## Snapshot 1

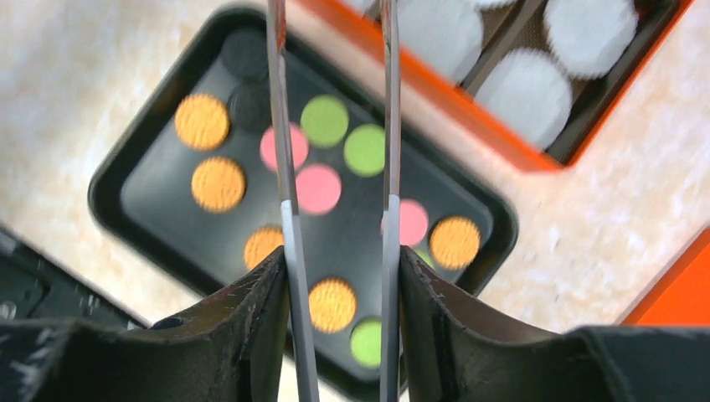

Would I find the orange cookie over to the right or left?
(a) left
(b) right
(a) left
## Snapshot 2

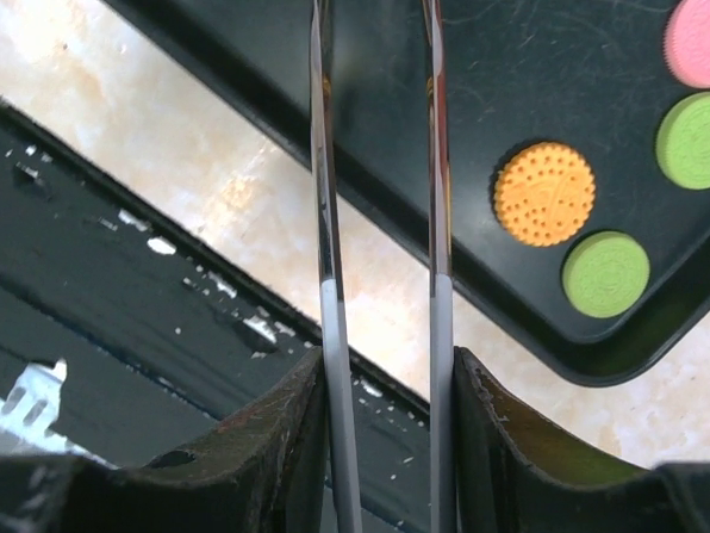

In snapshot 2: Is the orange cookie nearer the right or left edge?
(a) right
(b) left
(a) right
